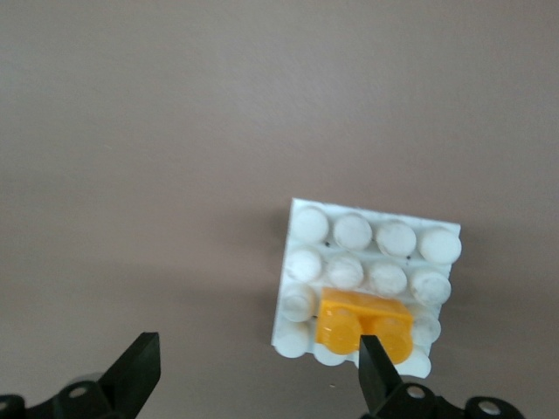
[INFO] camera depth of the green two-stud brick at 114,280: Green two-stud brick not found.
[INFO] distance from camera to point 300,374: 29.6 centimeters.
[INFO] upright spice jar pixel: Upright spice jar not visible.
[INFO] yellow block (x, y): 366,326
